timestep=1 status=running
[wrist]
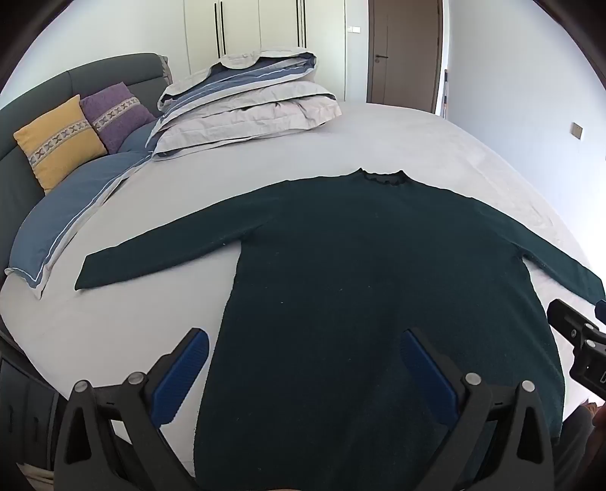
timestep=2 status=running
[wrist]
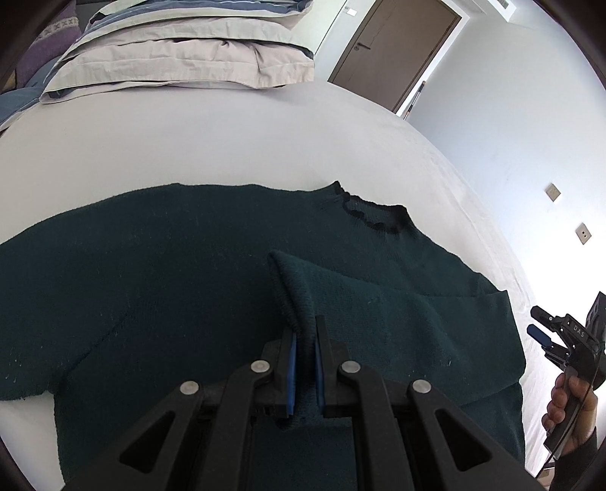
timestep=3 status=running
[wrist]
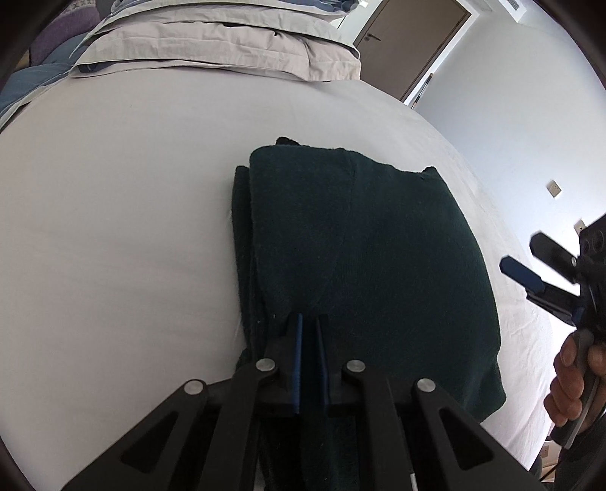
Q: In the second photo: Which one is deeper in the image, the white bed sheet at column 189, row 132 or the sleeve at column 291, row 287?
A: the white bed sheet
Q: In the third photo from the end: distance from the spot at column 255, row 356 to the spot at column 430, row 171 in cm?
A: approximately 56.5 centimeters
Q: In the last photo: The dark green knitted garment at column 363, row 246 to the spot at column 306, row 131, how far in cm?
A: approximately 20.9 centimeters
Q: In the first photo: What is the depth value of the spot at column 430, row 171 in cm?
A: approximately 49.4 centimeters
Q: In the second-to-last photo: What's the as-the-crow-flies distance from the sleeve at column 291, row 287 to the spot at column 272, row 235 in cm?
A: approximately 6.9 centimeters
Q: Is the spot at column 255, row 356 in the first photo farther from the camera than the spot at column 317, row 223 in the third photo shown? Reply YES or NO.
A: YES
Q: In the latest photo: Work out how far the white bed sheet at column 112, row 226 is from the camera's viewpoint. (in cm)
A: approximately 11.3 centimeters
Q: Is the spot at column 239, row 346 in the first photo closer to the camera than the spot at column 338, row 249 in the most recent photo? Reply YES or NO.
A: NO
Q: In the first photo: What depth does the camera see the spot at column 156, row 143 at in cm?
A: approximately 67.0 centimeters
